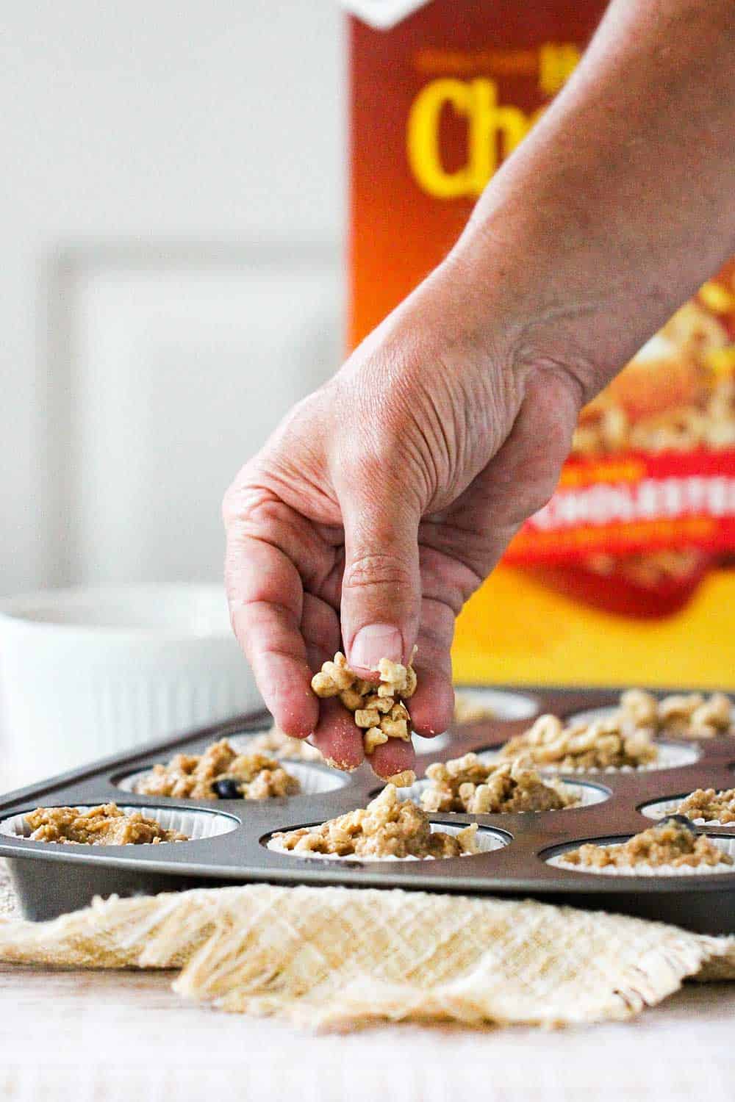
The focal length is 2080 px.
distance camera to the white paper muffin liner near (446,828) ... 61.3 centimetres.
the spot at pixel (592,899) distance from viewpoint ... 54.0 centimetres.
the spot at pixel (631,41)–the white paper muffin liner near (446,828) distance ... 26.3 centimetres.
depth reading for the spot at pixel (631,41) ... 67.6 centimetres.
